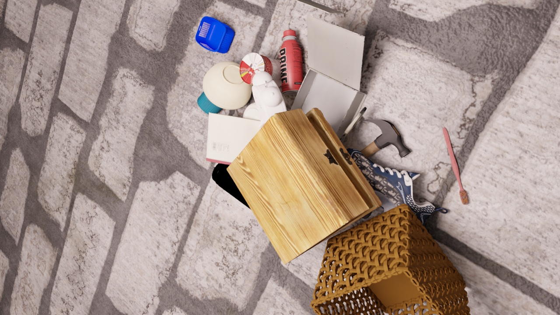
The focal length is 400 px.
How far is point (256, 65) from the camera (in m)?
1.103
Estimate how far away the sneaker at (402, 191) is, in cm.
96.2
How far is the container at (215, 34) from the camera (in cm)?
128.0
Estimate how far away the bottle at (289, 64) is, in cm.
112.8
